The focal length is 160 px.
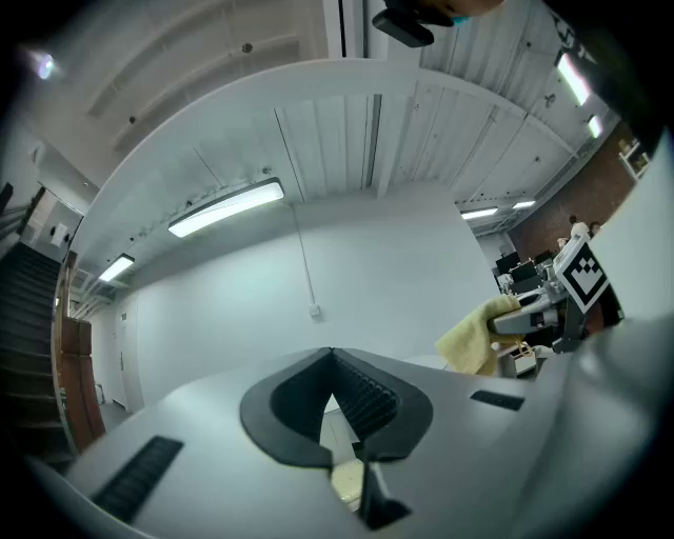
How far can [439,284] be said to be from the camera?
1.321 metres

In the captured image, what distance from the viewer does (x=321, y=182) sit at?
1612 mm

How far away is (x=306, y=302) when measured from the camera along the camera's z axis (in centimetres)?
138.0

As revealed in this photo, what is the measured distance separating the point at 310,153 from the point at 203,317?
199.7 centimetres

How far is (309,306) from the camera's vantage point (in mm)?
1368

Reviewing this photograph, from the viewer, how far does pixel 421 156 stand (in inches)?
57.00

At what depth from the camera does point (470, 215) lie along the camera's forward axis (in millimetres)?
1800

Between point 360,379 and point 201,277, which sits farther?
point 201,277

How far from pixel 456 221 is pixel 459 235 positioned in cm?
18.3

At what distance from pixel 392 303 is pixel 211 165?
6.581 feet

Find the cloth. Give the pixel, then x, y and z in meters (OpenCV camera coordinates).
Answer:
[474, 337], at (0.202, 0.099, 0.172)

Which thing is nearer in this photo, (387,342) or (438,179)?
(387,342)

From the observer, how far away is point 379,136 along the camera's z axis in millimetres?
1219

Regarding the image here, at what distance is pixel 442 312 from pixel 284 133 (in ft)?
6.740

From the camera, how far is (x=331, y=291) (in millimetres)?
1395

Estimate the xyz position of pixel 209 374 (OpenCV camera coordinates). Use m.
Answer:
(-1.283, 1.096, 1.212)

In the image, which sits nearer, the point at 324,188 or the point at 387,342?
the point at 387,342

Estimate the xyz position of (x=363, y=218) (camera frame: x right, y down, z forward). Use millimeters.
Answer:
(323, -529, 1607)
